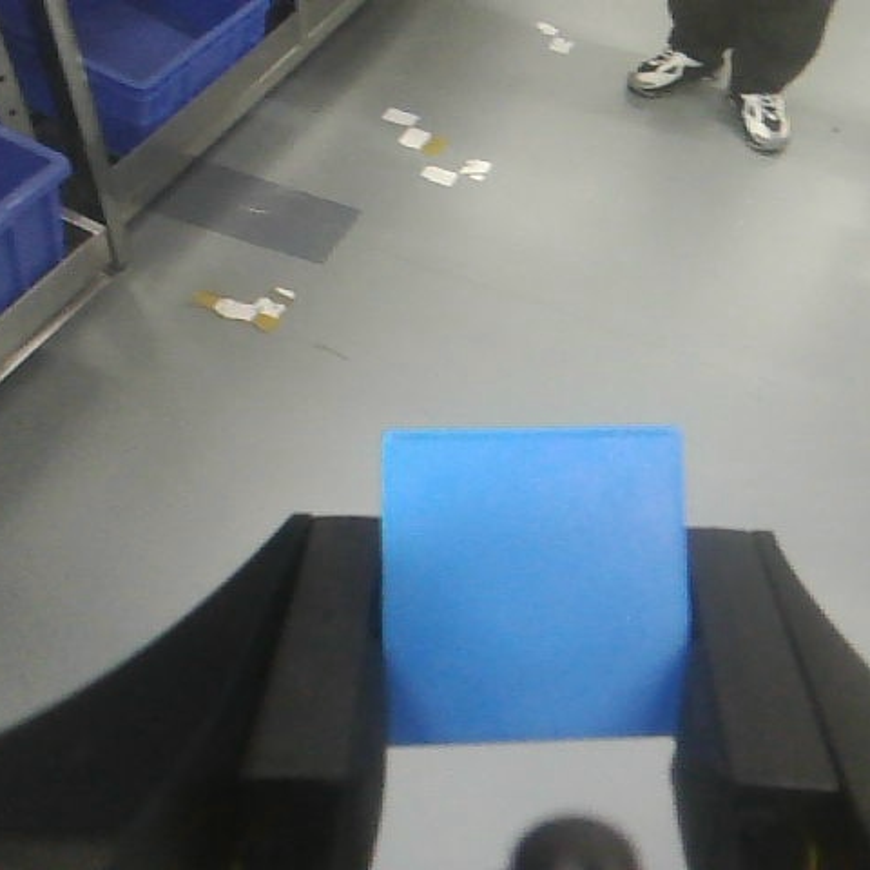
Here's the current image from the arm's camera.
In the real world, how wide is the blue block at pixel (535, 597)? Give it in millimetres. A rough figure will do.
Something like 36 millimetres.

